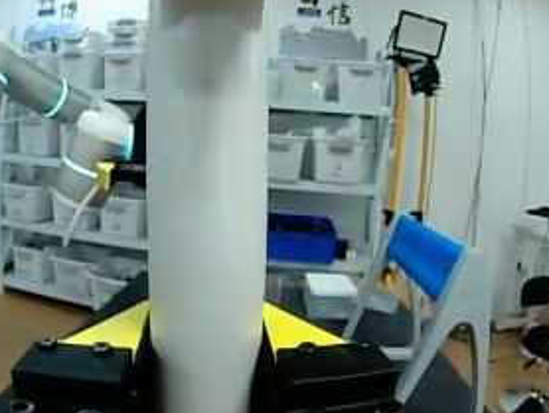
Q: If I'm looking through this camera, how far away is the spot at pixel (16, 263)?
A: 238.0 cm.
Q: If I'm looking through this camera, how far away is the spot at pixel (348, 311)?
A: 90.5 cm.
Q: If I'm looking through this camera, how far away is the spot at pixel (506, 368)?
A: 204.7 cm.
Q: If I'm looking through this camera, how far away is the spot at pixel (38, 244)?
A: 256.7 cm.
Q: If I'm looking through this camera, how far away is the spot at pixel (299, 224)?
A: 261.8 cm.
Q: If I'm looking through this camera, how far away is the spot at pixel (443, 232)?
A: 275.5 cm.
